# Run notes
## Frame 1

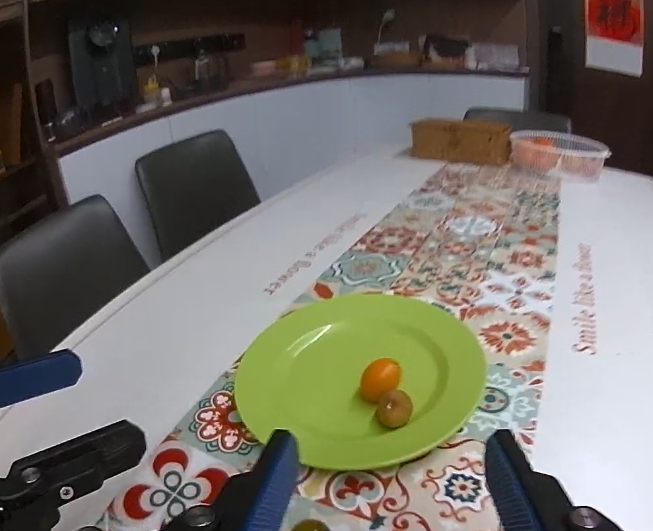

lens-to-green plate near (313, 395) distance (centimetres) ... 33.5
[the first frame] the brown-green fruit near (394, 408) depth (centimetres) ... 28.0
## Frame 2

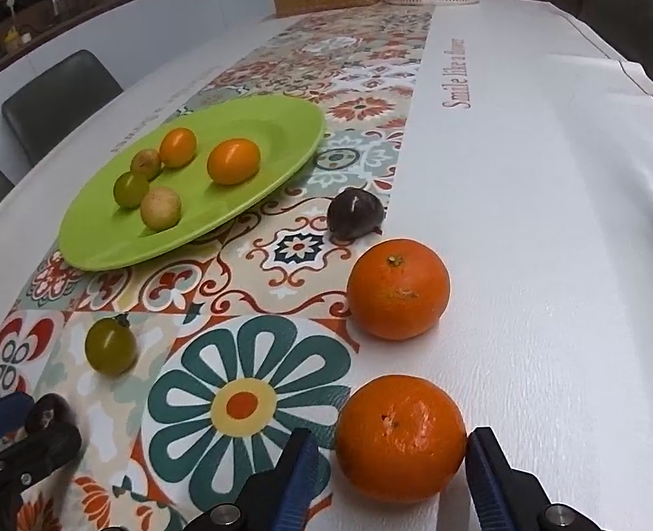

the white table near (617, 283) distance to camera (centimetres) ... 15.6
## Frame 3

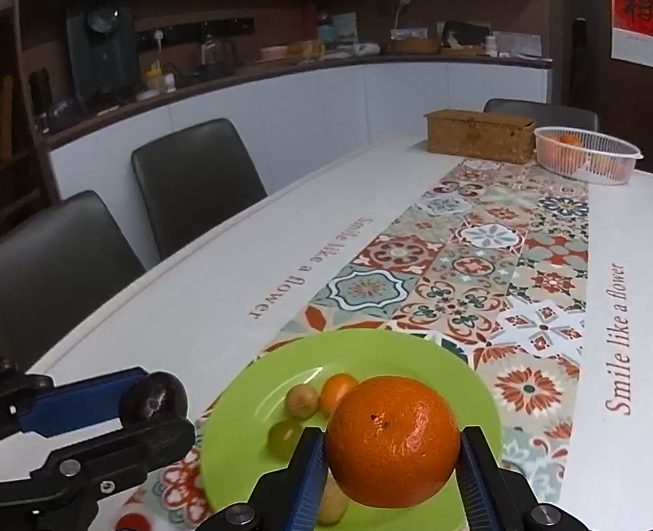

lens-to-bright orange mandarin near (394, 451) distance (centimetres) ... 9.5
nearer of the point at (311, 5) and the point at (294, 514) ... point at (294, 514)
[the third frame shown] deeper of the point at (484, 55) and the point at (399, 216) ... point at (484, 55)
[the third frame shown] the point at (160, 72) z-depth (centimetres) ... 135.0
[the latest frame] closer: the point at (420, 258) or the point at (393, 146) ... point at (420, 258)
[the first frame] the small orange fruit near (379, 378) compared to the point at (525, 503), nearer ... point at (525, 503)
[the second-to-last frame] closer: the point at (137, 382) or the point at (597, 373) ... point at (597, 373)
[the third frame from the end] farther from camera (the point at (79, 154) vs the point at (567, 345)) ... point at (79, 154)
